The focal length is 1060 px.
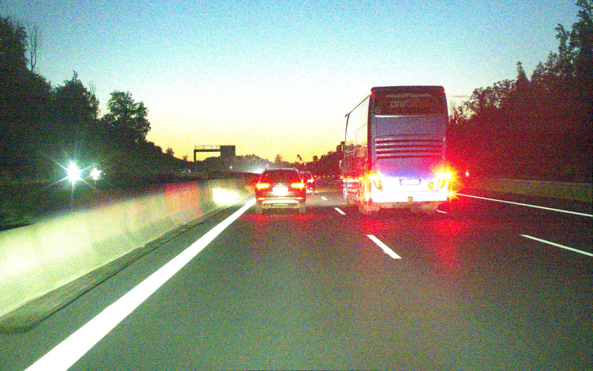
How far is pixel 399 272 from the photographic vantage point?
1570cm

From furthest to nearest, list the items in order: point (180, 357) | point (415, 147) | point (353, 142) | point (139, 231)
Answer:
point (353, 142) → point (415, 147) → point (139, 231) → point (180, 357)

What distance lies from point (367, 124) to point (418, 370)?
1126 inches

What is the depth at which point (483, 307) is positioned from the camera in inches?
469

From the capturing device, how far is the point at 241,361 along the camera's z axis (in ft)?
27.8

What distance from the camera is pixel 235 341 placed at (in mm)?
9444

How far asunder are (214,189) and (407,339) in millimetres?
30610

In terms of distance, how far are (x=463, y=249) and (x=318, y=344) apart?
36.8ft

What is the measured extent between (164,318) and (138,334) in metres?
1.16

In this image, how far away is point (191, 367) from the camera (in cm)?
817

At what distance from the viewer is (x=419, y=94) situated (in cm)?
3114

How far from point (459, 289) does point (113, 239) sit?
22.9 feet

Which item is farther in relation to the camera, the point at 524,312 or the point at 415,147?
the point at 415,147

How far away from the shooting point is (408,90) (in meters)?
31.1

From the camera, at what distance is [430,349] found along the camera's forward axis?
29.5ft

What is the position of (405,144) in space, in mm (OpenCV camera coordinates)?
(3252, -1073, 31082)

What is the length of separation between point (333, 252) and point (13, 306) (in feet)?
29.1

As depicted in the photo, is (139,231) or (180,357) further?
(139,231)

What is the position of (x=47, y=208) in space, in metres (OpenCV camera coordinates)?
(-3.97, 0.42, 17.00)

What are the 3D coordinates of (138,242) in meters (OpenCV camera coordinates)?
(-2.95, 1.15, 20.03)

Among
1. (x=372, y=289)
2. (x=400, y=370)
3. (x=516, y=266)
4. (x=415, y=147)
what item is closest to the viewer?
(x=400, y=370)

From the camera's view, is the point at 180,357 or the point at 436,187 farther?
the point at 436,187

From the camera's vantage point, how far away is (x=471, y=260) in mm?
17561
